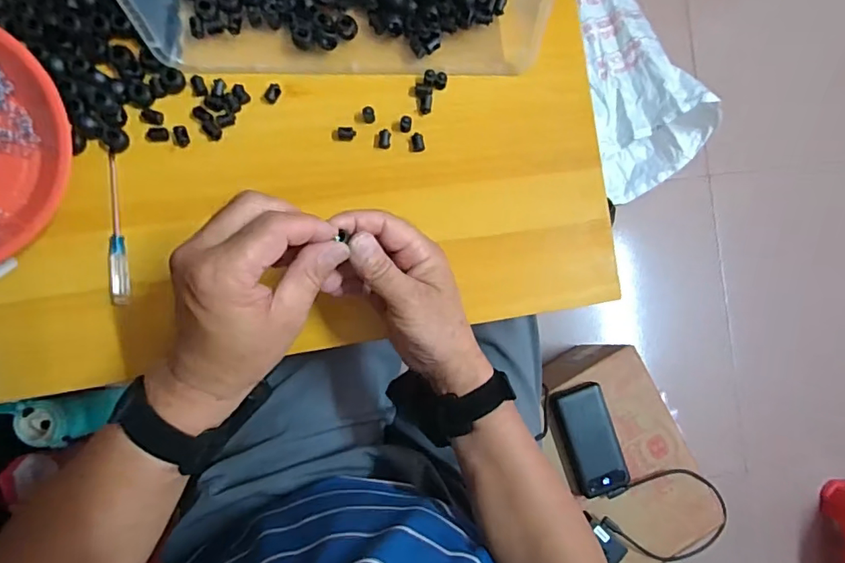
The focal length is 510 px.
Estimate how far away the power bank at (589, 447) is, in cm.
74.4
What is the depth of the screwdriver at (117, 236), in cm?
41.0
